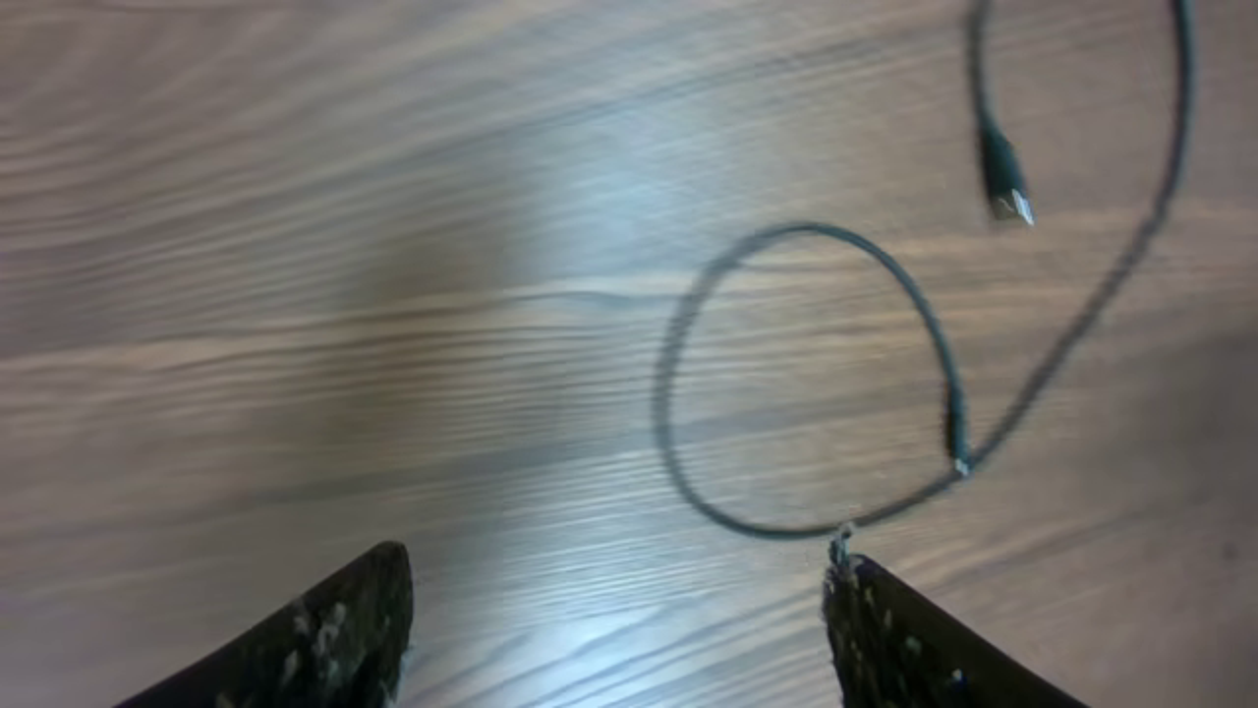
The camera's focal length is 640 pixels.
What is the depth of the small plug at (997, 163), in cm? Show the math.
Physical span ≈ 5.0 cm
Endpoints: (985, 120), (1013, 218)
Span in pixels = √((1013 - 985)² + (218 - 120)²) = 102 px
Depth = focal length × physical span / span in pixels = 640 × 5.0 / 102 = 31.4 cm
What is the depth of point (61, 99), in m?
0.241
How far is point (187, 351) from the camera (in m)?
0.262
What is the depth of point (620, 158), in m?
0.277
